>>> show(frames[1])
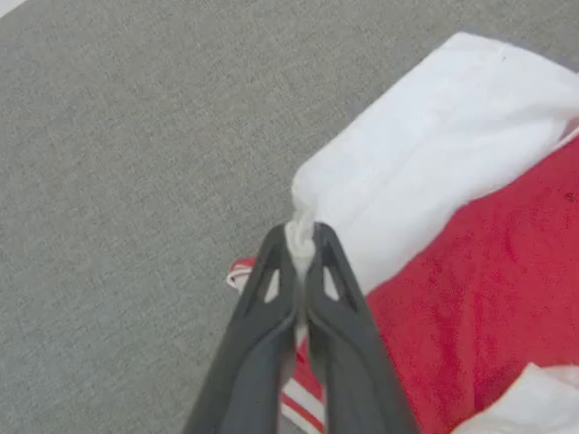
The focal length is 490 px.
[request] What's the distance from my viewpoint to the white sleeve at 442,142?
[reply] Roughly 13.9 centimeters.
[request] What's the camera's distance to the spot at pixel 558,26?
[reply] 24.2 centimeters from the camera.
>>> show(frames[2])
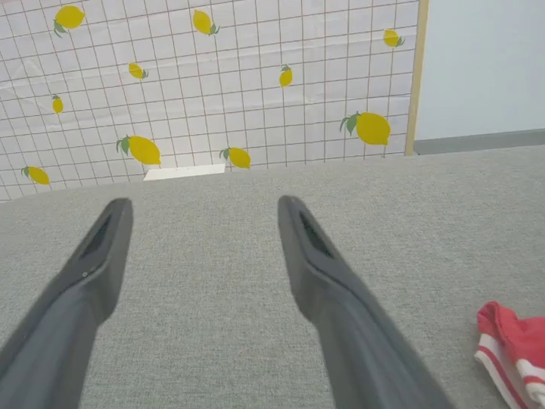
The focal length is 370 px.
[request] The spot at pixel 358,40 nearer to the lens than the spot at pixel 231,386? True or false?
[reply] False.
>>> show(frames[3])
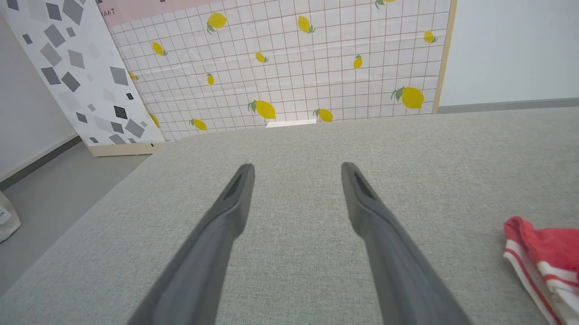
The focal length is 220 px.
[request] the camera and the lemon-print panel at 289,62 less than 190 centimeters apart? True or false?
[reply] True.
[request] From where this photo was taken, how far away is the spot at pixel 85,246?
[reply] It's about 26.0 centimeters away.
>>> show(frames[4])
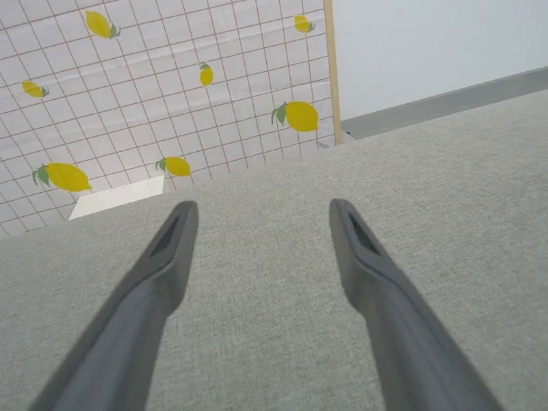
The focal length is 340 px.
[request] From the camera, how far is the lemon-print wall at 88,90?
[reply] About 69.1 centimeters from the camera.
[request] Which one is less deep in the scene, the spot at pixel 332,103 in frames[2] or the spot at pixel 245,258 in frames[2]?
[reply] The spot at pixel 245,258 in frames[2] is the nearer one.
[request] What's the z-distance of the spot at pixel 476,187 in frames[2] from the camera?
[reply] The depth is 40.9 centimeters.
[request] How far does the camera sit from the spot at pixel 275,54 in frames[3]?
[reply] 84.5 centimeters, roughly.
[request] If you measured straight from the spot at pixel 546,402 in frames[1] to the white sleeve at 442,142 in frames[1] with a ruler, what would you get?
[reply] My estimate is 12.7 centimeters.
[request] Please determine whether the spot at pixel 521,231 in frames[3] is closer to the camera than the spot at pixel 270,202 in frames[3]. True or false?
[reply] True.
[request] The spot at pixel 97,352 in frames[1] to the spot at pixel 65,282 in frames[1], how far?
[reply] 4.2 centimeters
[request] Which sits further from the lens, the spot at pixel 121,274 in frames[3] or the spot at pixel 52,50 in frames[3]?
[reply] The spot at pixel 52,50 in frames[3], it's more distant.
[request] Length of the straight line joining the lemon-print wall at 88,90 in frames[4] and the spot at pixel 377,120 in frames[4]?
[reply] That's roughly 87.8 centimeters.
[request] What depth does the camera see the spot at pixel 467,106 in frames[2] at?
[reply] About 119.5 centimeters from the camera.
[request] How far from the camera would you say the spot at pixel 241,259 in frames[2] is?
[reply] Around 32.2 centimeters.
